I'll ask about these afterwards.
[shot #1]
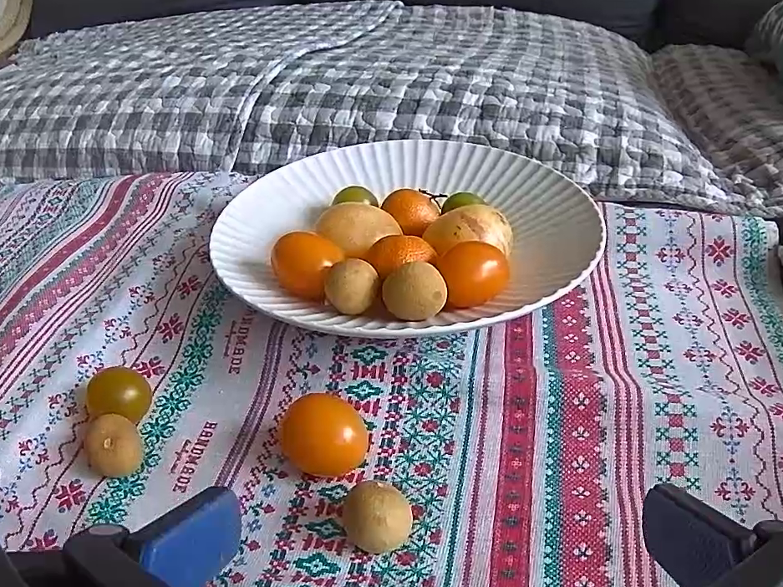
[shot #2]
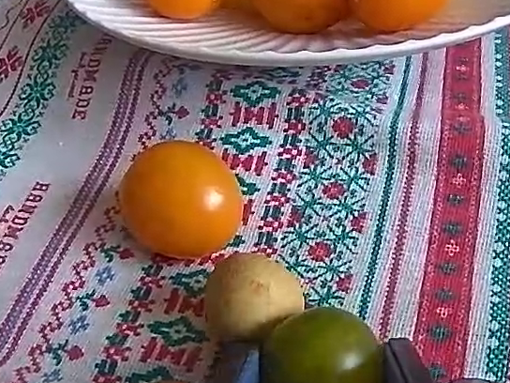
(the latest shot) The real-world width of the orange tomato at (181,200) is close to 3.6 centimeters.
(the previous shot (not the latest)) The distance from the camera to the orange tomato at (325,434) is 23.7 centimeters.
